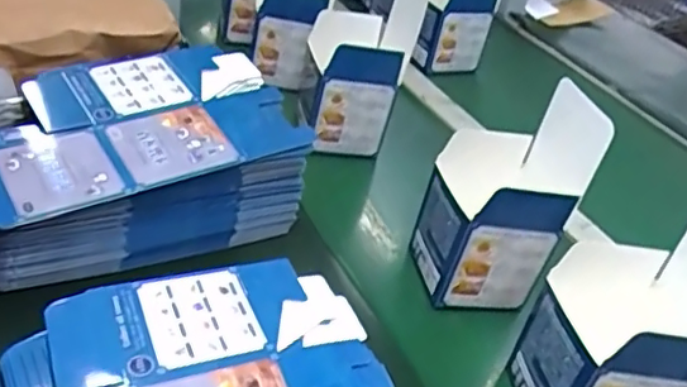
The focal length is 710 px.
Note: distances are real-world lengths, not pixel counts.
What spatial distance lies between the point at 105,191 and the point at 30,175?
5.2 centimetres

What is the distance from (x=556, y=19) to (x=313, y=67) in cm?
50.7

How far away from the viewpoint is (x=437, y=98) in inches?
33.46

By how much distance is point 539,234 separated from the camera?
550 millimetres

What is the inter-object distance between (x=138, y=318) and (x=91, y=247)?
10.9cm

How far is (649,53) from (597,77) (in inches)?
4.84

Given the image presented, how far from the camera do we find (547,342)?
0.492 metres

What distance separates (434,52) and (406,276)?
1.239 ft

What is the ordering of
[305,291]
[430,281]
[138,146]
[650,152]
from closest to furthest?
[305,291] → [138,146] → [430,281] → [650,152]

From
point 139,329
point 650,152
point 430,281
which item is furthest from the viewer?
point 650,152

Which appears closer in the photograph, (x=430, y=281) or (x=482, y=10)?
(x=430, y=281)

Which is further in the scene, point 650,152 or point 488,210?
point 650,152

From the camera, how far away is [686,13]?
7.481 feet

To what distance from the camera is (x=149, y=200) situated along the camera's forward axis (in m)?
0.515

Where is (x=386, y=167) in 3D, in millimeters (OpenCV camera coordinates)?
(57, -34, 939)

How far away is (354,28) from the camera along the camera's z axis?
733mm

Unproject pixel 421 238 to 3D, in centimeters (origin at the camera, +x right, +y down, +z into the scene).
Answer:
(6.7, 3.9, 61.2)

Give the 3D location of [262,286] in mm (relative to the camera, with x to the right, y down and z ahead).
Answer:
(-55, 63, 480)

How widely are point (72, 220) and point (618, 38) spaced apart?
0.878 m

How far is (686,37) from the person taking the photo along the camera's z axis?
2315 millimetres

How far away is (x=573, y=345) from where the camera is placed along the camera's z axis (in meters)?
0.468

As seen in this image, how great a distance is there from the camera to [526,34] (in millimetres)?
1054
